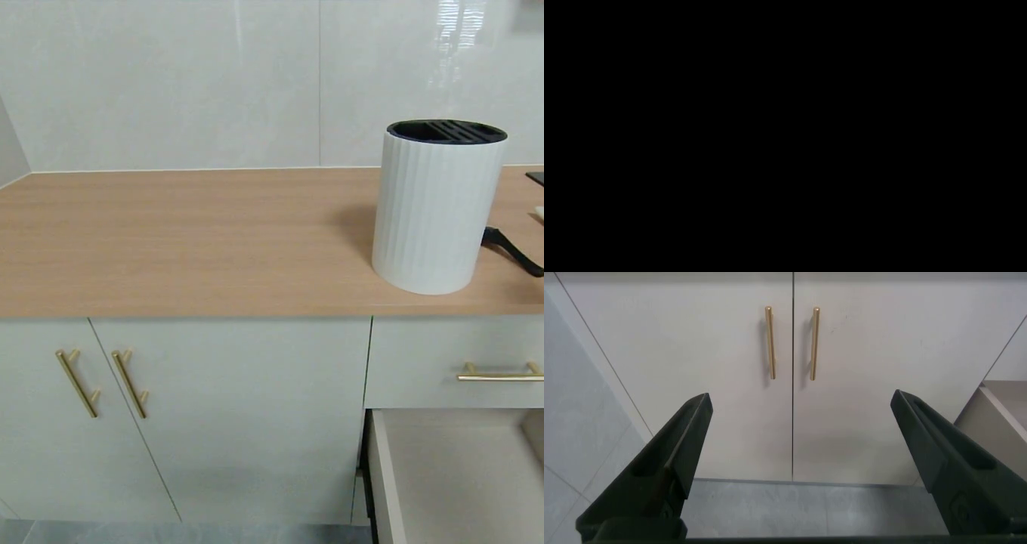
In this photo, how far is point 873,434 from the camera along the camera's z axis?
2.034 feet

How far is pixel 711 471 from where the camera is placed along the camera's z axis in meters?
0.777

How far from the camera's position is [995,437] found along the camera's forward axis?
46.7 centimetres

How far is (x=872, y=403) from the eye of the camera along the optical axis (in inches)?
21.54

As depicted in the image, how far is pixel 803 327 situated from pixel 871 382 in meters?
0.187

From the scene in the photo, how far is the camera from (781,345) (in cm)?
45.7

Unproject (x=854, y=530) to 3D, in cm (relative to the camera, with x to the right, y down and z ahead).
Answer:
(22.7, 37.2, 78.6)

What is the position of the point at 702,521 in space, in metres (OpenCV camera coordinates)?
(-0.264, 0.352, 0.810)

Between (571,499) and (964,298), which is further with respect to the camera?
(571,499)

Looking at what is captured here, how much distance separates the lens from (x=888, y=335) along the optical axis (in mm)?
429

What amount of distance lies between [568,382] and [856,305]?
1.774ft

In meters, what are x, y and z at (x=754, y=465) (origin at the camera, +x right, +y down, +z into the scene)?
(-0.084, 0.153, 0.746)

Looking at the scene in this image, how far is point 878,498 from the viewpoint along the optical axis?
0.859 m

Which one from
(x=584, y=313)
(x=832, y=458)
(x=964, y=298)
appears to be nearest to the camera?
(x=964, y=298)

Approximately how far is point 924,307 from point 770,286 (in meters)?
0.251

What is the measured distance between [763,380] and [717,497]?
0.539 metres

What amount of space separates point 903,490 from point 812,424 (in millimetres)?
511

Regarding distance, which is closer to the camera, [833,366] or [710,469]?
[833,366]

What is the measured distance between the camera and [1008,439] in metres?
0.438

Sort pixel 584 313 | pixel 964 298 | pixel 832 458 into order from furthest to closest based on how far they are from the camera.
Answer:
pixel 832 458, pixel 584 313, pixel 964 298

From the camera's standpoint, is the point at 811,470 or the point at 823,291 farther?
the point at 811,470

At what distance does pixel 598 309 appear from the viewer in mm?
429
